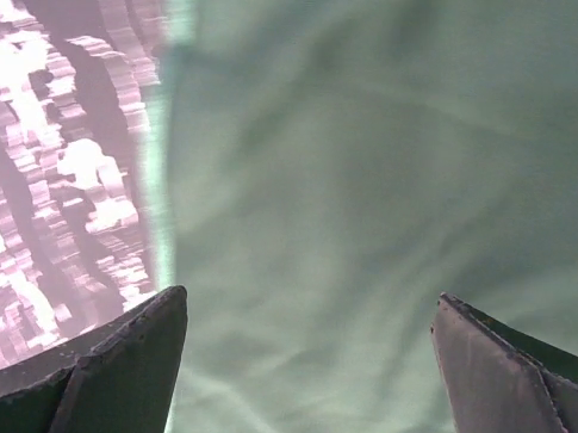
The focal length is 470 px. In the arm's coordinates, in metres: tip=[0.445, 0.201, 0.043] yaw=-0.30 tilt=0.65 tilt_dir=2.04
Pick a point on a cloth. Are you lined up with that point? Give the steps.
Cloth: pixel (391, 129)
Spot straight below the gripper: (342, 264)
Error right in the image ≈ 0.016 m
Error up in the image ≈ 0.051 m
Image right, in the arm's axes = (cos(yaw), sin(yaw)) = (cos(-0.30), sin(-0.30)) = (0.955, -0.296)
Image up, in the arm's axes = (-sin(yaw), cos(yaw)) = (0.296, 0.955)
Move = error right × image right + error up × image up = 0.016 × (0.955, -0.296) + 0.051 × (0.296, 0.955) = (0.030, 0.044) m
Goal = tip + move = (0.445, 0.201) + (0.030, 0.044) = (0.475, 0.245) m
Distance to move = √(0.030² + 0.044²) = 0.053 m
Lined up (within 0.02 m)? 0.053 ≥ 0.02, so no
